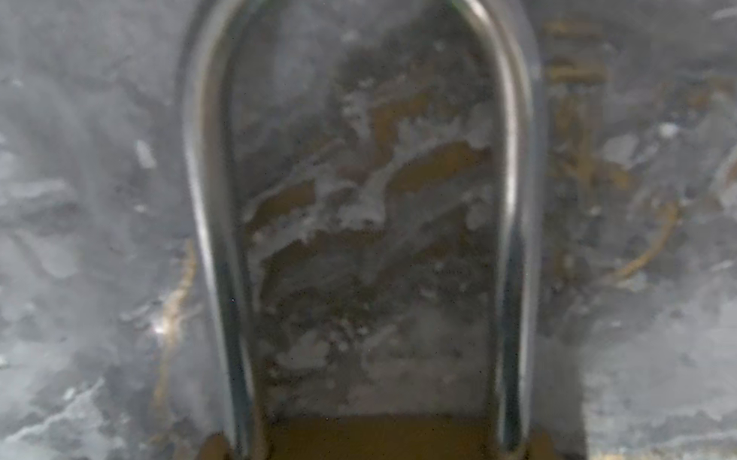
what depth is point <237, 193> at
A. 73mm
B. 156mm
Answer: A. 73mm
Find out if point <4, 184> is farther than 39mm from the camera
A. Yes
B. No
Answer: A. Yes
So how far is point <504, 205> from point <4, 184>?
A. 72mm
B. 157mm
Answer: A. 72mm
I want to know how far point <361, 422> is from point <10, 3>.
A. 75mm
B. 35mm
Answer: A. 75mm
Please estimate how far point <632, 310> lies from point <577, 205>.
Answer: 20mm
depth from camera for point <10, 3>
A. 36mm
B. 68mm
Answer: B. 68mm
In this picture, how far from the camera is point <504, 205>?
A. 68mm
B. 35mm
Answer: A. 68mm
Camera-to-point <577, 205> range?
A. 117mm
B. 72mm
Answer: B. 72mm
